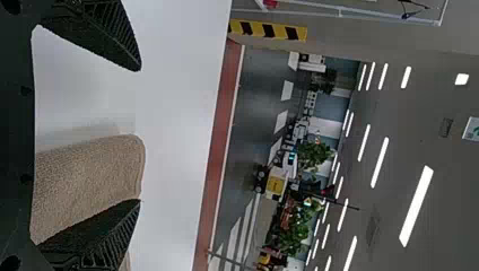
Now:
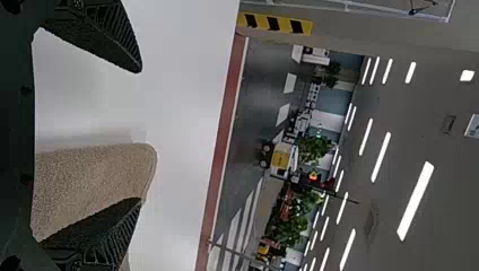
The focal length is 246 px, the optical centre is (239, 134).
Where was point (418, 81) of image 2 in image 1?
[414, 86]
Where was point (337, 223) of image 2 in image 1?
[338, 230]
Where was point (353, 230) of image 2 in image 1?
[354, 238]
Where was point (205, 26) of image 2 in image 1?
[196, 25]
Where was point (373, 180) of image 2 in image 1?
[373, 185]
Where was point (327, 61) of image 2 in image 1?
[323, 68]
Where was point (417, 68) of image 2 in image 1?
[412, 72]
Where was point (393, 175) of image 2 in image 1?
[393, 180]
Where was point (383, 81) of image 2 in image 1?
[379, 87]
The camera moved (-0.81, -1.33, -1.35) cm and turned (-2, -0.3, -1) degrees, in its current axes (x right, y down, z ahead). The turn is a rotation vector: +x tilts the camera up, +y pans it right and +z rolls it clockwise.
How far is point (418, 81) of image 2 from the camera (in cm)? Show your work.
Same point in image 1: (414, 86)
Lens distortion: small
Without the rotation = (414, 86) rotated by (2, 0.3, 1) degrees = (418, 80)
Shift in y = 80 - 81 = -1 px, too small to triangulate
Depth ~ 492.5 cm
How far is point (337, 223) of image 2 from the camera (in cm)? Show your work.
Same point in image 1: (338, 230)
Lens distortion: small
Without the rotation = (338, 230) rotated by (2, 0.3, 1) degrees = (337, 222)
Shift in y = 222 - 223 = -1 px, too small to triangulate
Depth ~ 821.3 cm
